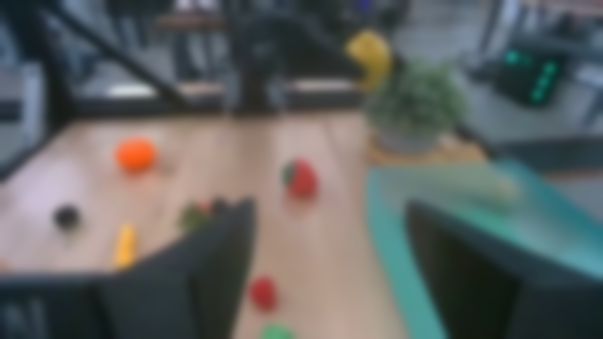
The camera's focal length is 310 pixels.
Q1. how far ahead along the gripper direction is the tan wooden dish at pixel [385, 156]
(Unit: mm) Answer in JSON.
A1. {"answer_mm": 338}

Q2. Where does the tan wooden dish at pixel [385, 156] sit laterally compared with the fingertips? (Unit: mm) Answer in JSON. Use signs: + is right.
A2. {"right_mm": 116}

